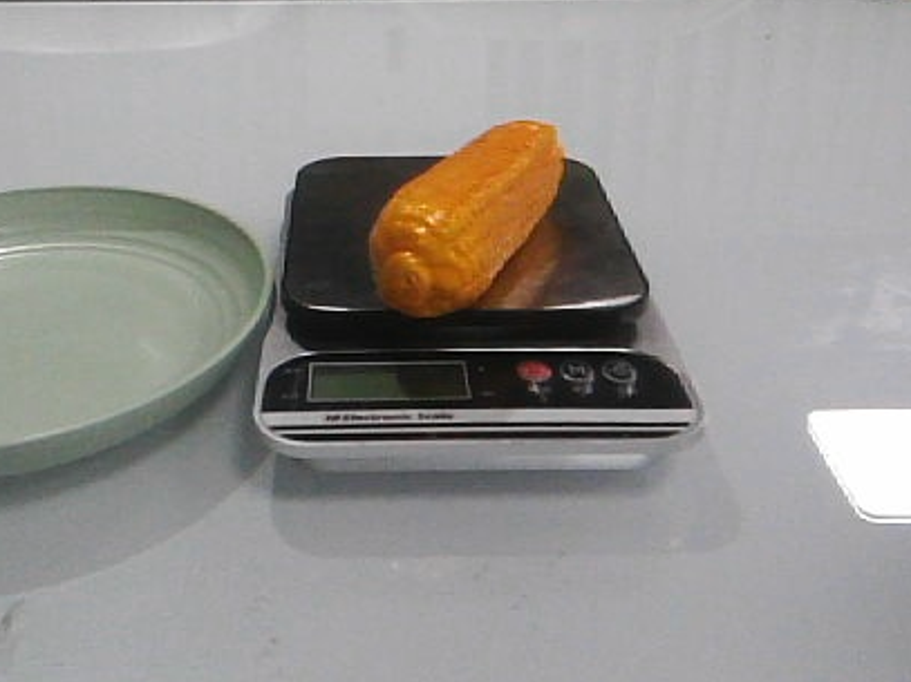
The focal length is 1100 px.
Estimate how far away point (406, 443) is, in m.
0.347
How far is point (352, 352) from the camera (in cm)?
39.6
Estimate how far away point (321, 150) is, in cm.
65.0
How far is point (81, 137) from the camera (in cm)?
66.9
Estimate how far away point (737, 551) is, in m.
0.338
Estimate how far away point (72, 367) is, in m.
0.416
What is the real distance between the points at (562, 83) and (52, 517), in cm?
49.4
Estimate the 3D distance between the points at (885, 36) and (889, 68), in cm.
8.8
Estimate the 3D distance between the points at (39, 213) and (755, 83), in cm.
48.8
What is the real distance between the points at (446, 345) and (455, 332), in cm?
0.6
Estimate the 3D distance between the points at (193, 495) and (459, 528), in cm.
8.9
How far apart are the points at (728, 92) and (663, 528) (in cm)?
44.8
